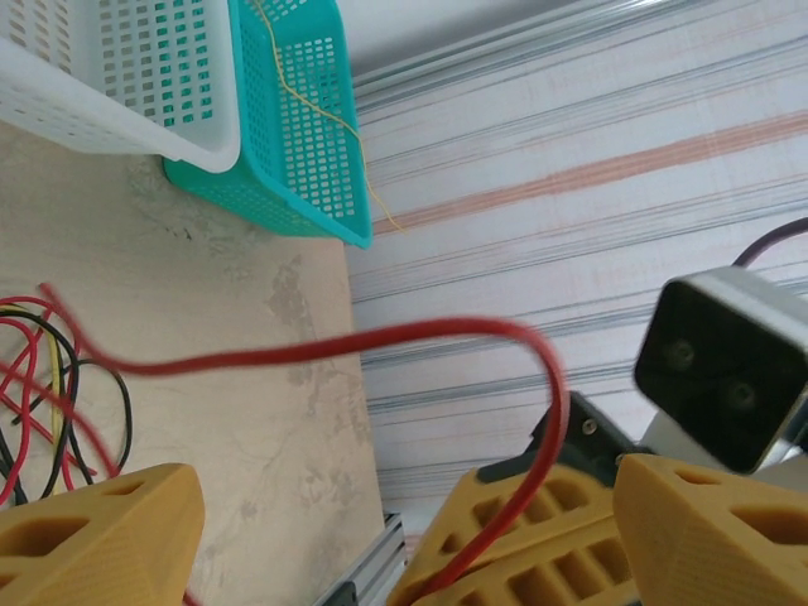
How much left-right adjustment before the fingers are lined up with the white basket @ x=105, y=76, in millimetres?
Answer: 217 mm to the left
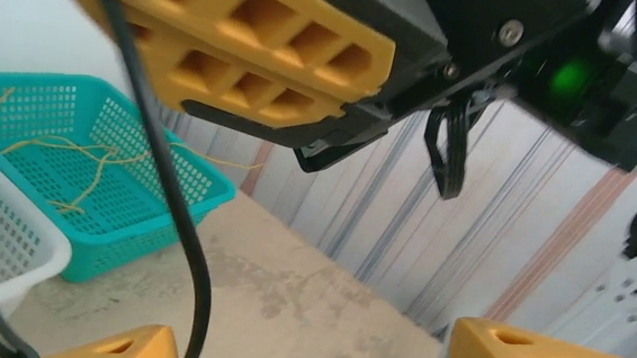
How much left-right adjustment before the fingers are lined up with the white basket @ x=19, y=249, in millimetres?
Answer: 288 mm to the left
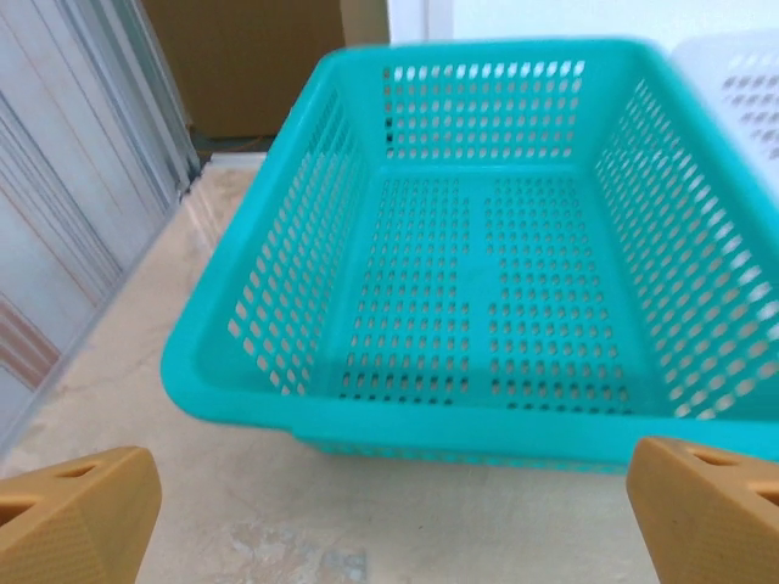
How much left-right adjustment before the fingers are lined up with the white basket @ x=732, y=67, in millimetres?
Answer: 264 mm to the right
